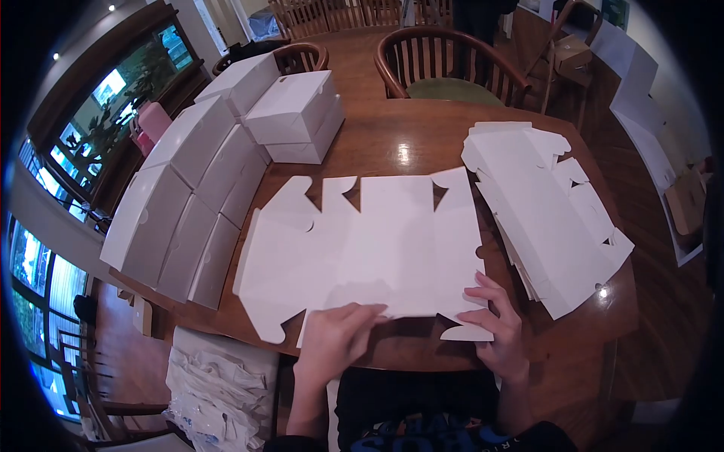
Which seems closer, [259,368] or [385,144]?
[385,144]

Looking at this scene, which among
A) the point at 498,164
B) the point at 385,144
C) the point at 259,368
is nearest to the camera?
the point at 498,164

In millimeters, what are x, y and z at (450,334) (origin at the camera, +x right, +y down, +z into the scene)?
(91, 109, 222)

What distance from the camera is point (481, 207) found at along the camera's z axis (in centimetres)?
35.3

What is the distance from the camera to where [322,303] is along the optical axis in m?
0.331

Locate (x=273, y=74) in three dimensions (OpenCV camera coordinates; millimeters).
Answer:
(-208, -360, 411)

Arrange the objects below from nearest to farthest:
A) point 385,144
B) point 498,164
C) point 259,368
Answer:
point 498,164, point 385,144, point 259,368

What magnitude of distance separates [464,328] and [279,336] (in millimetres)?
248

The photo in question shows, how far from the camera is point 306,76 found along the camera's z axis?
0.389 m

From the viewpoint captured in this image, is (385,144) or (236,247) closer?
(236,247)

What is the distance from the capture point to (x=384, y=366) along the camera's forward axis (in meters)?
0.278

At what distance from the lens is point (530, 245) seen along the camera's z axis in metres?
0.297

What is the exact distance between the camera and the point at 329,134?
1.508 feet

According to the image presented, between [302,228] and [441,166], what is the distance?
27.4 cm

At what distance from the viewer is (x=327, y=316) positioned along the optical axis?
0.235 metres

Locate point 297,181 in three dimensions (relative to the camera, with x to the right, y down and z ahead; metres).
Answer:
(-0.120, -0.090, 0.394)

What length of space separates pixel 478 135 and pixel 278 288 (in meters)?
0.465

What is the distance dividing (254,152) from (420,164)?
13.13 inches

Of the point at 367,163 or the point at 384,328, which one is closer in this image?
the point at 384,328

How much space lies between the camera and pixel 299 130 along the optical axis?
367 mm

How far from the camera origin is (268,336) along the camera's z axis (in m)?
0.292

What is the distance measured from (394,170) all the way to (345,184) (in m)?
0.095

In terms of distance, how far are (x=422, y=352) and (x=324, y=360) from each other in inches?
5.30
